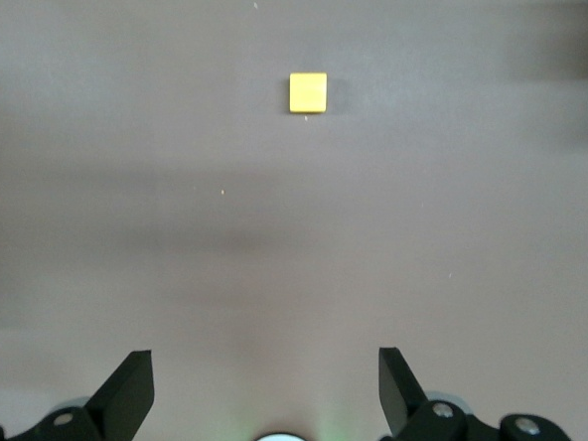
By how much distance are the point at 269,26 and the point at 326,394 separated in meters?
0.620

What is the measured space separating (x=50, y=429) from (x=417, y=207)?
0.570 m

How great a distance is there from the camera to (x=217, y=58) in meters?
0.561

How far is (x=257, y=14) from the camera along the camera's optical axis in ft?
1.785

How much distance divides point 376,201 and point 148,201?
1.200ft

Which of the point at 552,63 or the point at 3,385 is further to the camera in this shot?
the point at 3,385

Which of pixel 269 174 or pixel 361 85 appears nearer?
pixel 361 85

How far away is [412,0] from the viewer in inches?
20.86

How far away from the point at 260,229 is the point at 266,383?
289 millimetres

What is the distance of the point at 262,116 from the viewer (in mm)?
579

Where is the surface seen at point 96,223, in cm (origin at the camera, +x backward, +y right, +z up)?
(-63.4, -32.7, -0.6)

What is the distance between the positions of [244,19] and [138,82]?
185mm

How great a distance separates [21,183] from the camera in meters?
0.622

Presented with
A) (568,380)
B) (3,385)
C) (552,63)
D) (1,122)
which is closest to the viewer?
(552,63)

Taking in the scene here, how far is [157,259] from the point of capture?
2.114 feet

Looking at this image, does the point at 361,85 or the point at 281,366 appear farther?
the point at 281,366

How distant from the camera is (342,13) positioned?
539mm

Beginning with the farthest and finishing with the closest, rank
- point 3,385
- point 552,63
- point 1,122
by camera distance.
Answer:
1. point 3,385
2. point 1,122
3. point 552,63

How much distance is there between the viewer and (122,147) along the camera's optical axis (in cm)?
60.0

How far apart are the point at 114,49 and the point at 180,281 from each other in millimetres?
377

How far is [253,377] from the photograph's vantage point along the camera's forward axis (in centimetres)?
69.3

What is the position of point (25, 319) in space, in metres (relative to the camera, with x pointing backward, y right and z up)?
(-0.686, -0.484, -0.178)

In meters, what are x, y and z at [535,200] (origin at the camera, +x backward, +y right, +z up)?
(-0.591, 0.374, 0.032)
